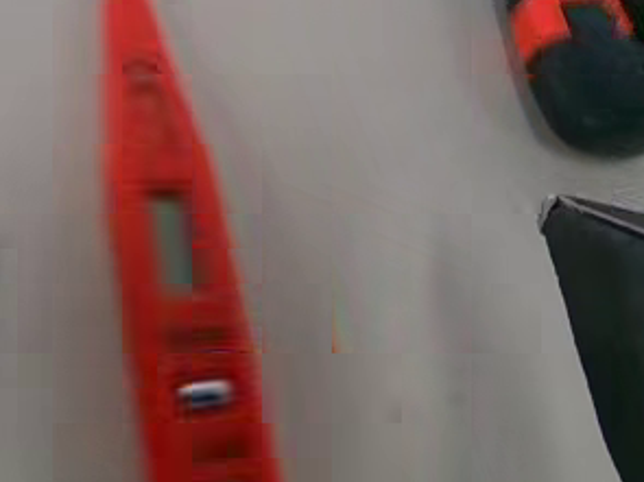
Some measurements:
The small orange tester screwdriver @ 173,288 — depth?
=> Approx. 4.8 in.
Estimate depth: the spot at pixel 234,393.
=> Approx. 4.7 in.
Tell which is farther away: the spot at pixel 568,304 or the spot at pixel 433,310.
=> The spot at pixel 433,310.
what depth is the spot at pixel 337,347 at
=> Approx. 5.5 in.
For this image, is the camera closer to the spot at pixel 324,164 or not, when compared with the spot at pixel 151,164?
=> Nope.
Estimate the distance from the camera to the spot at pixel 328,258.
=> Approx. 5.8 in.
